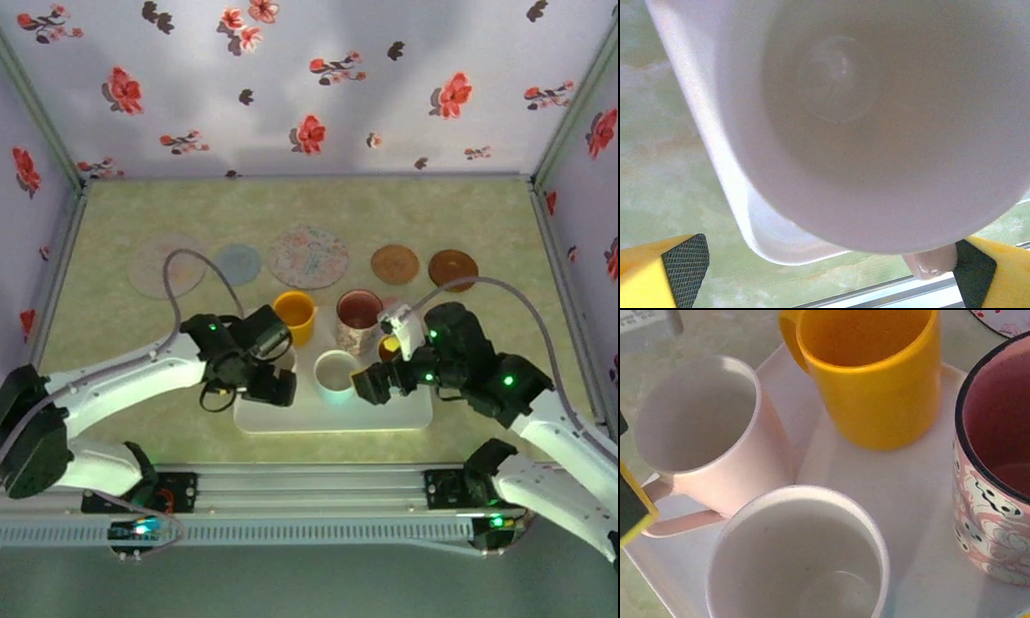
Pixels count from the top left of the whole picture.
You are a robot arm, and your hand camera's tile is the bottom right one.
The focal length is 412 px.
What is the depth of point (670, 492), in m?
0.23
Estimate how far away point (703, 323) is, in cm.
43.1
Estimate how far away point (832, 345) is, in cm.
28.0
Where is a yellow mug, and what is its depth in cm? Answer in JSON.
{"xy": [875, 353], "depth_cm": 30.5}
